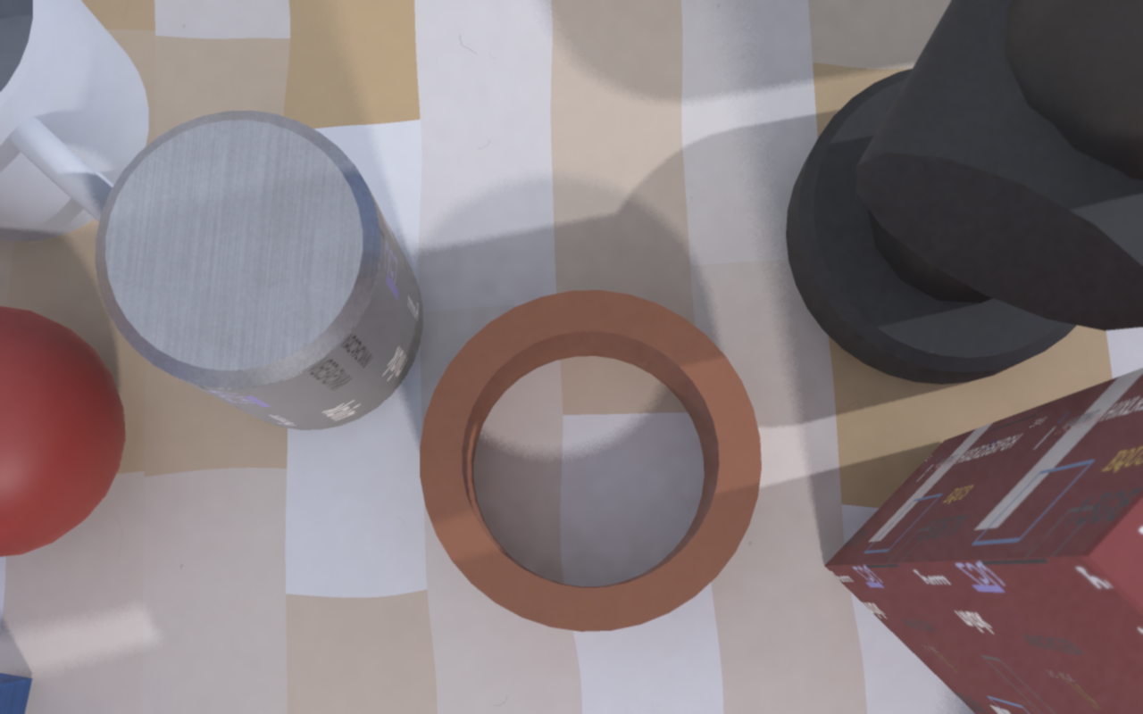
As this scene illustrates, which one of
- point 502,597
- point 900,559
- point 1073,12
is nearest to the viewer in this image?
point 1073,12

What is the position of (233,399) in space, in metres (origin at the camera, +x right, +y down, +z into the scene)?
(-0.092, 0.012, 0.376)

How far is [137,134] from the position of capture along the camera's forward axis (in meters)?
0.462

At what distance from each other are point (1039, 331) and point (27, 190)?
1.030ft

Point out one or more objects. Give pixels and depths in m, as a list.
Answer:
- can (260, 270): 0.351 m

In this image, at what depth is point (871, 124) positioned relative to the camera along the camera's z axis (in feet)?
1.427

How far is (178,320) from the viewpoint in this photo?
349 millimetres

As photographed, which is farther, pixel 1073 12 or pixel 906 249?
pixel 906 249

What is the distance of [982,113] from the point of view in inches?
11.65

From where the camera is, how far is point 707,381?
1.342 feet

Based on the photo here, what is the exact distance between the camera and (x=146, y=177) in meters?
0.355

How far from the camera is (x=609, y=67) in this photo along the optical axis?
0.475 m

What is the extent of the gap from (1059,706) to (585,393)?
0.609ft

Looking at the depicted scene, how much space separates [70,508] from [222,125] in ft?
0.426

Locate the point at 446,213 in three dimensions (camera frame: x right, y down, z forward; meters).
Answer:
(-0.043, -0.049, 0.467)

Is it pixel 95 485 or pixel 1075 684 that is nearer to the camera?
pixel 1075 684

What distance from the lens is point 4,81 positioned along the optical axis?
470 mm

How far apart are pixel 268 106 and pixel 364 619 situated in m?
0.177
